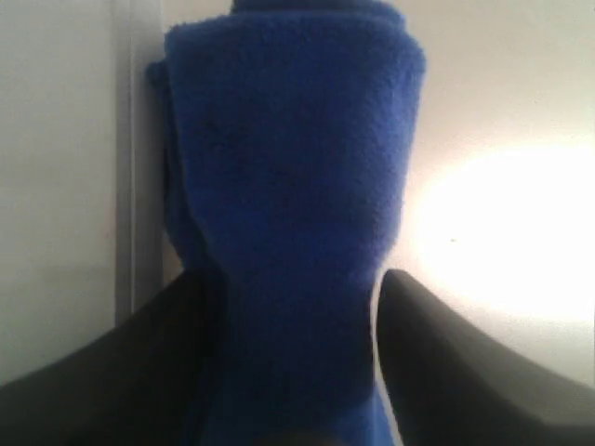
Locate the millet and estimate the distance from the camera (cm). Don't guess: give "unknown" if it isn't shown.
unknown
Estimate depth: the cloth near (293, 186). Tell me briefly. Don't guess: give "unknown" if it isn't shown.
About 9.9 centimeters.
